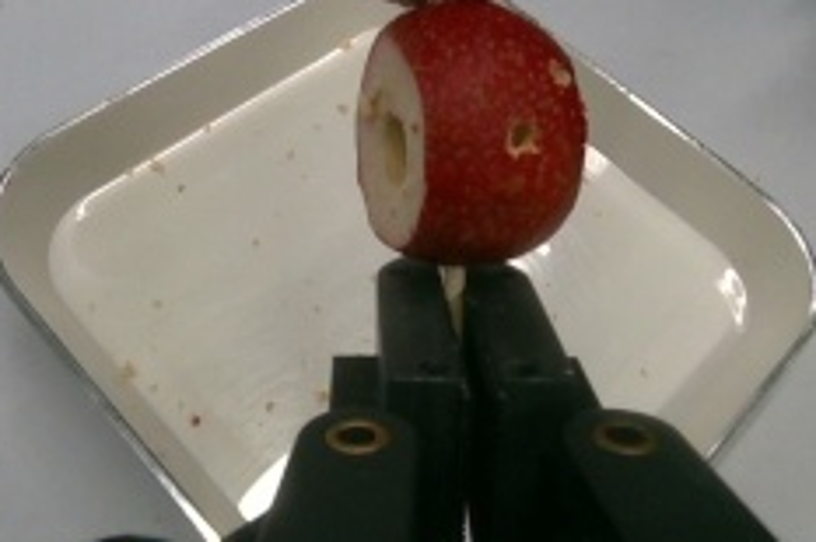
1. Suppose the small white enamel tray near 190,257 gets nudged to the left in the picture; would it end up more centred?
no
2. If the gripper is at the image centre, which way, left or right, must it move in the image to get away from the small white enamel tray near 190,257?
right
